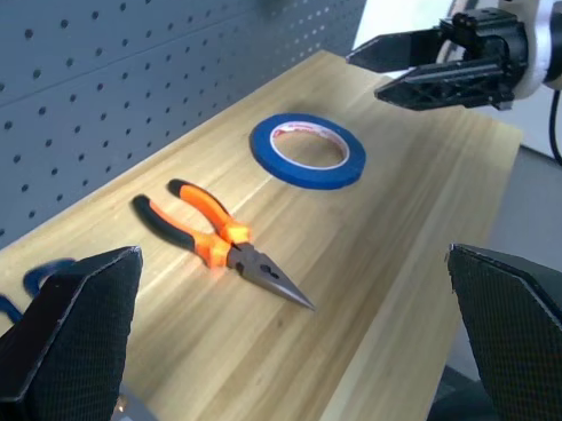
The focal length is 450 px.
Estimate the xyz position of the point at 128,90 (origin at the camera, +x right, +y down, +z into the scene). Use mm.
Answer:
(-117, -92, 342)

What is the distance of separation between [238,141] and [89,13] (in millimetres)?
199

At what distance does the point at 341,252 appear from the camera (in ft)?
1.204

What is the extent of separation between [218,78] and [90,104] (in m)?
0.159

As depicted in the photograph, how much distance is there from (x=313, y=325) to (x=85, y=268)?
0.248 metres

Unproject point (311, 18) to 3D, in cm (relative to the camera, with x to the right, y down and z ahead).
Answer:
(3.8, -24.1, 57.3)

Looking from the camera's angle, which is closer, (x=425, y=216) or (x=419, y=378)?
(x=419, y=378)

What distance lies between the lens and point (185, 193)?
367mm

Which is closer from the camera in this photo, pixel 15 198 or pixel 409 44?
pixel 15 198

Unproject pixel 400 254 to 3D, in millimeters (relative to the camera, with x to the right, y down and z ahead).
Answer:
(98, 37, 379)

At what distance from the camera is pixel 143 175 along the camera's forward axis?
38.7 centimetres

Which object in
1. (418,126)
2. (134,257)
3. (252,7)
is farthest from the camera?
(418,126)

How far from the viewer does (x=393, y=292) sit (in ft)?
1.141

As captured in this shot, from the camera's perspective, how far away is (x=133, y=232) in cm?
33.7

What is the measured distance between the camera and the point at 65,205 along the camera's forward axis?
0.339 meters

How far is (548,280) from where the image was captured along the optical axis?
0.256 feet

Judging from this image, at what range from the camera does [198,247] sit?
0.327 meters

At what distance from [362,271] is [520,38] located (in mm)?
201

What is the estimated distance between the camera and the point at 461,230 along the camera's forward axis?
41.8 centimetres

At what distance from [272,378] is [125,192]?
0.195 metres

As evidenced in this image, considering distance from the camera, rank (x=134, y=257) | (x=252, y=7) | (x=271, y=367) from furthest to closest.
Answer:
(x=252, y=7) → (x=271, y=367) → (x=134, y=257)

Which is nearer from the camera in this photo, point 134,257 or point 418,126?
point 134,257

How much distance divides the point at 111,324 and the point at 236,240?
0.823 ft
